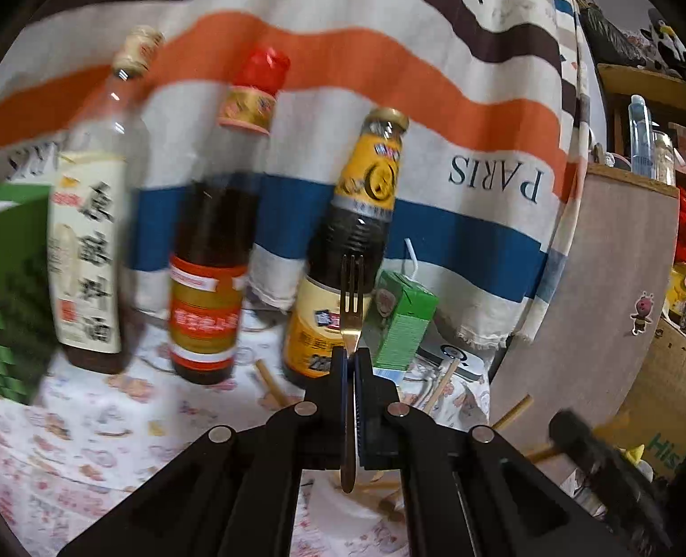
### Can you tell how far point (394, 133) is from the camera? Answer in a sentence.
From the viewpoint of this photo, point (394, 133) is 7.5 inches away.

### Can you tell how far point (546, 334) is from the camera? Answer in a sentence.
From the viewpoint of this photo, point (546, 334) is 11.5 inches away.

### Can you tell how far point (334, 163) is from the camera? Answer in a sentence.
From the viewpoint of this photo, point (334, 163) is 7.8 inches away.

